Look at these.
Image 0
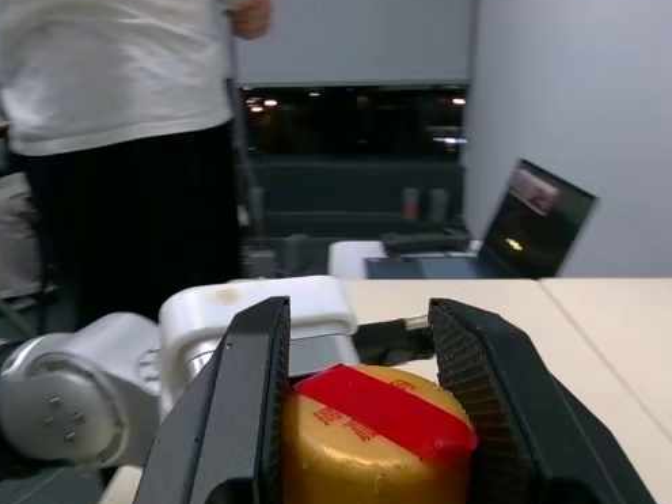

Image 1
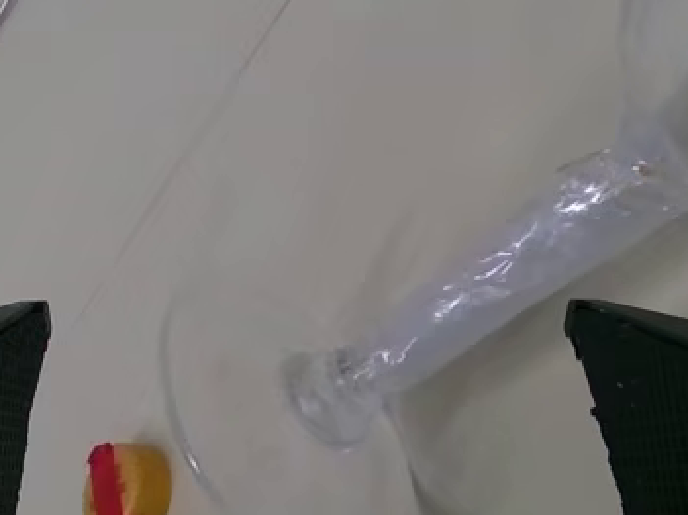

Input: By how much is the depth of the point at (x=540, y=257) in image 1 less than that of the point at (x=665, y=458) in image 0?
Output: 8.5 inches
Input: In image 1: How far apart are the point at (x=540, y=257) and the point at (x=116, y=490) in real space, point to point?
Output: approx. 5.7 inches
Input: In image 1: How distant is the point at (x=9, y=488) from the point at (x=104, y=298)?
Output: approx. 9.1 inches
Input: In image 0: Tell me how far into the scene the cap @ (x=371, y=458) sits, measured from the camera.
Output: approx. 2.8 inches
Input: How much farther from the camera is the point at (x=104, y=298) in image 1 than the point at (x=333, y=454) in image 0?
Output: 9.1 inches
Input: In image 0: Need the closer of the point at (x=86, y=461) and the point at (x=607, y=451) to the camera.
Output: the point at (x=607, y=451)
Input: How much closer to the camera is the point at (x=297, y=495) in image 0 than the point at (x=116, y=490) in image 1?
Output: 6.0 inches
